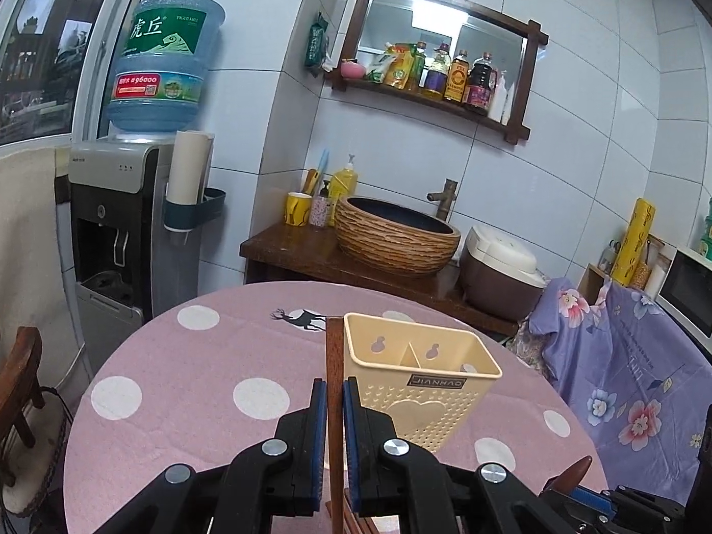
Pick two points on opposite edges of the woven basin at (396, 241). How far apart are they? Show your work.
Physical span ≈ 34.0 cm
Opposite edges: (334, 220), (451, 257)
Apparent span = √((451 - 334)² + (257 - 220)²) = 123 px
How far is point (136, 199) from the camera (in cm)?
55.6
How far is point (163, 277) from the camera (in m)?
0.741
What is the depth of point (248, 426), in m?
0.322
